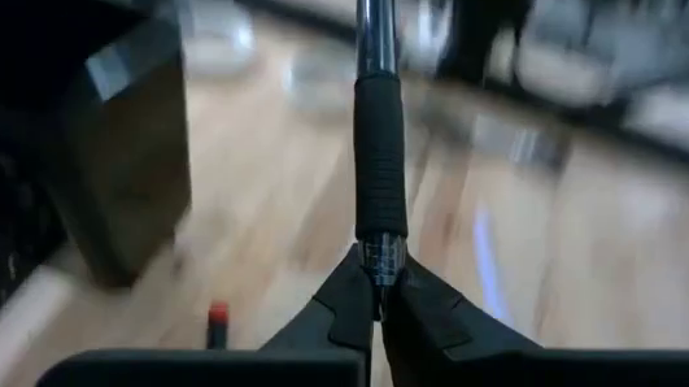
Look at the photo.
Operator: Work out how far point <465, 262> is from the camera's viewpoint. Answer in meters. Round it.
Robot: 0.38 m
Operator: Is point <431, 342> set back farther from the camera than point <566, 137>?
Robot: no
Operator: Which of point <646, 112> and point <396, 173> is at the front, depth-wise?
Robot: point <396, 173>
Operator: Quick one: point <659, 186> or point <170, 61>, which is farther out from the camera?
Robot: point <659, 186>
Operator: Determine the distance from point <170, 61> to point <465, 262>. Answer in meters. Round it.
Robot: 0.29 m
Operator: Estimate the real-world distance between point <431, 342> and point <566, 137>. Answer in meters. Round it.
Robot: 0.54 m
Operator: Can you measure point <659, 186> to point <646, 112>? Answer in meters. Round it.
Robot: 0.13 m
